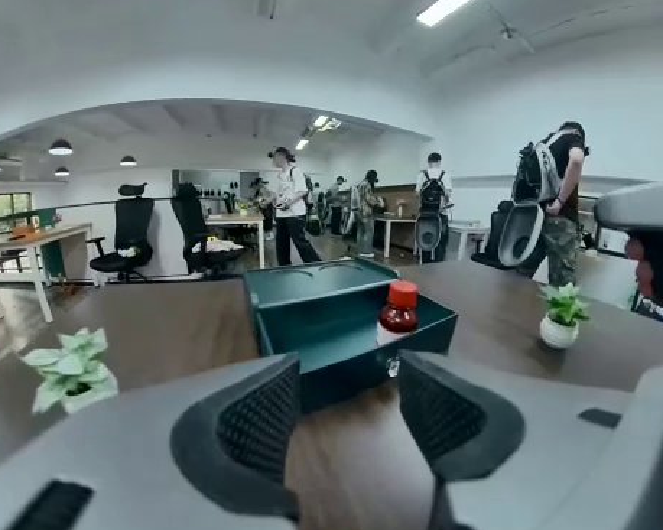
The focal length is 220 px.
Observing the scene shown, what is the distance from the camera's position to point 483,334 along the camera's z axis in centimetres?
31.8

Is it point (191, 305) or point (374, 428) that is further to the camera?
point (191, 305)

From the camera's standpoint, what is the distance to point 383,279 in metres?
0.368

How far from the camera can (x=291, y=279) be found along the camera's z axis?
35.7cm

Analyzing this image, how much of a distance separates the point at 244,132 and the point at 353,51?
3.380 metres

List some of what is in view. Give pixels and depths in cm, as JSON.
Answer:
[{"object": "box", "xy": [321, 328], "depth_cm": 33.1}]

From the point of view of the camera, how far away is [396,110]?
2660mm

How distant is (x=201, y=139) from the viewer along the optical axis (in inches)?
173.70

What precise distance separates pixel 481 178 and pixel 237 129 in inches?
205.79

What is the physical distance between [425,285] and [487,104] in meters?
3.309

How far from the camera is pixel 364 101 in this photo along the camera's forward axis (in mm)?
2494

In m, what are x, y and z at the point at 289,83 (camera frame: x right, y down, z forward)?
(-0.550, -2.198, 2.144)

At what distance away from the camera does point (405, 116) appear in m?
2.723

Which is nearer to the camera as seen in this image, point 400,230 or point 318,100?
point 318,100

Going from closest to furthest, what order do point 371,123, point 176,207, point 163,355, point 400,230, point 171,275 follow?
point 163,355, point 176,207, point 171,275, point 371,123, point 400,230

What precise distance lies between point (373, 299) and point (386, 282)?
1.40 inches

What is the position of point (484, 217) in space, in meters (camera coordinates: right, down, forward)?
(2.185, -0.663, 2.649)

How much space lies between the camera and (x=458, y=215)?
10.097 feet
